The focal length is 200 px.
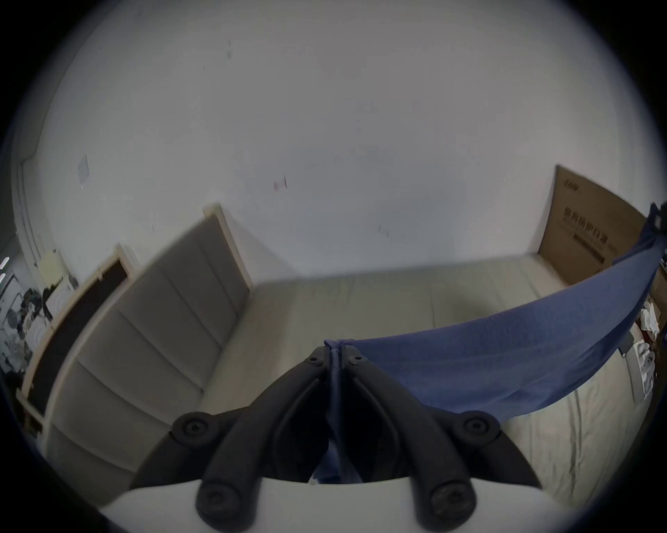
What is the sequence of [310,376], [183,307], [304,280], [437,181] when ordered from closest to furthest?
[310,376]
[183,307]
[437,181]
[304,280]

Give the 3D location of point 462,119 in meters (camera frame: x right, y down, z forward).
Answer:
(0.425, -0.490, 0.436)

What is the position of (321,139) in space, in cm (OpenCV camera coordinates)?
(-3.7, -39.5, 52.7)

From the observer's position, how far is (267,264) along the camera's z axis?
0.814m

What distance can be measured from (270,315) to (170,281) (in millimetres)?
354

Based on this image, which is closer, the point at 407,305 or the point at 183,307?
the point at 183,307

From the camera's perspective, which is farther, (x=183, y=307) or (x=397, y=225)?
(x=397, y=225)

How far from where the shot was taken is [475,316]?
0.501 meters

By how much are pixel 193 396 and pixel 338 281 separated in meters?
0.630

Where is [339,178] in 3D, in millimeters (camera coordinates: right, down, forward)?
(20, -290, 600)

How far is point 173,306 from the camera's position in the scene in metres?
0.392

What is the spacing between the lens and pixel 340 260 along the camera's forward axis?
2.579 ft

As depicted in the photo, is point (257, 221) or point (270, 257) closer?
point (257, 221)

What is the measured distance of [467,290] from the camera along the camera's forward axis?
0.592 m

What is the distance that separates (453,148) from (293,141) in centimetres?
52.5

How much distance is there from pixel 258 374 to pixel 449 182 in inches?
33.74

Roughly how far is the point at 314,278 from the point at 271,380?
0.433 m

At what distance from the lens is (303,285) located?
2.503 feet

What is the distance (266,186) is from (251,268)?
376 mm

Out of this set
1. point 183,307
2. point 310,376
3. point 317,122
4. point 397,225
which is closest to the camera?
point 310,376

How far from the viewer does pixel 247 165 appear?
574mm

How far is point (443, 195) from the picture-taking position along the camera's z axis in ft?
1.987

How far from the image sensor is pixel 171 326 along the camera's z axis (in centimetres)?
37.2
